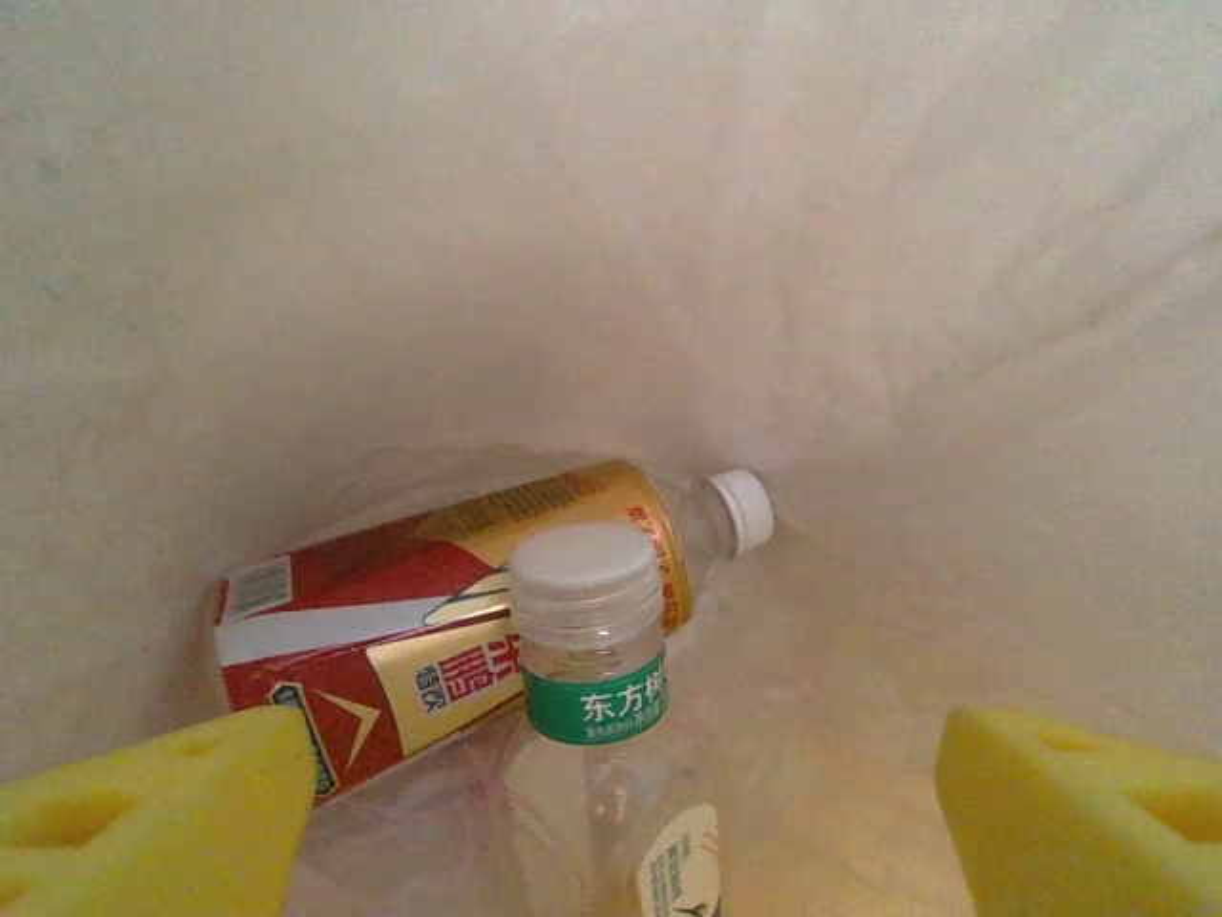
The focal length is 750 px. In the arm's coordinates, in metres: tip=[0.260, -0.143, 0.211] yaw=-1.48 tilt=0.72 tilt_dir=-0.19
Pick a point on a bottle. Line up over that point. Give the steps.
Bottle: at (608, 778)
Spot straight below the gripper: (526, 688)
Offset right in the image ≈ 0.022 m
Offset up in the image ≈ -0.024 m
Image right, in the arm's axes = (cos(yaw), sin(yaw)) = (cos(-1.48), sin(-1.48)) = (0.091, -0.996)
Image up, in the arm's axes = (-sin(yaw), cos(yaw)) = (0.996, 0.091)
Move = offset right × image right + offset up × image up = 0.022 × (0.091, -0.996) + (-0.024) × (0.996, 0.091) = (-0.022, -0.024) m
Target = tip + move = (0.260, -0.143) + (-0.022, -0.024) = (0.238, -0.167) m
Length of the move = √((-0.022)² + (-0.024)²) = 0.033 m
Already lined up (within 0.02 m)? 0.033 ≥ 0.02, so no
